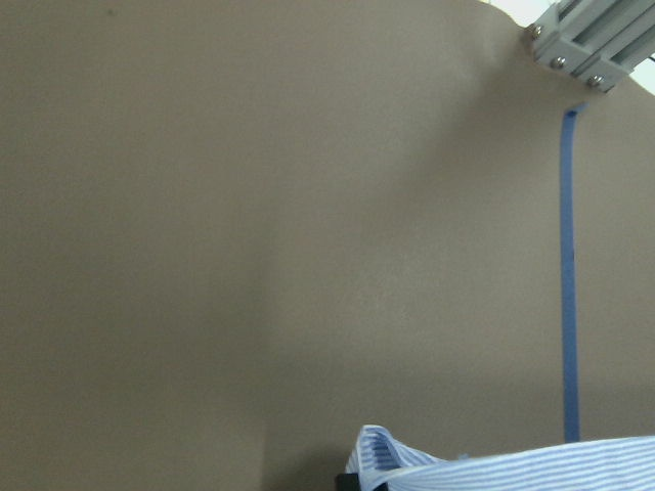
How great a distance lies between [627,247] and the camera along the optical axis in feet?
0.98

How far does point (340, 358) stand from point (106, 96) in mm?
159

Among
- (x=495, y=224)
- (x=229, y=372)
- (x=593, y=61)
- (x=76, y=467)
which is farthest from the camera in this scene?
(x=593, y=61)

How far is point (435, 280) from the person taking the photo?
0.24 meters

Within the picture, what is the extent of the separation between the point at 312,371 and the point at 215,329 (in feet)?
0.15

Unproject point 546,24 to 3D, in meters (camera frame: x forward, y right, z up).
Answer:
(0.312, 0.143, 0.148)

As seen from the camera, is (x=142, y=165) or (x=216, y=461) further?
(x=142, y=165)

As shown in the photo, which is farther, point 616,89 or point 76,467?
point 616,89

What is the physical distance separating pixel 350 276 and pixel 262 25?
146 millimetres

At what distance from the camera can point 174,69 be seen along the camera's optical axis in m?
0.23

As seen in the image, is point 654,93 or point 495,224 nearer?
point 495,224

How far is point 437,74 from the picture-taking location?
291 mm

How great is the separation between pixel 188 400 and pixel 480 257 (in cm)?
16.4

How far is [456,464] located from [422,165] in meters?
0.15

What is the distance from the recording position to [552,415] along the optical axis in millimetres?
240

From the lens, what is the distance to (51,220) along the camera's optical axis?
0.630ft

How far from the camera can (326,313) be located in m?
0.22

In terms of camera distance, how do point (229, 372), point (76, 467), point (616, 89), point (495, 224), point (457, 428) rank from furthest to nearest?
point (616, 89), point (495, 224), point (457, 428), point (229, 372), point (76, 467)

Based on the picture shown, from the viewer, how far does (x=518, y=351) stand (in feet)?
0.81

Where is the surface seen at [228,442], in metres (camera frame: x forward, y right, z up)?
(0.188, -0.039, -0.077)

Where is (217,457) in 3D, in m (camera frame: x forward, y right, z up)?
(0.185, -0.043, -0.081)

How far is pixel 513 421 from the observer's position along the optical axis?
232mm

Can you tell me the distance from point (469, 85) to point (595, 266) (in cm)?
13.4
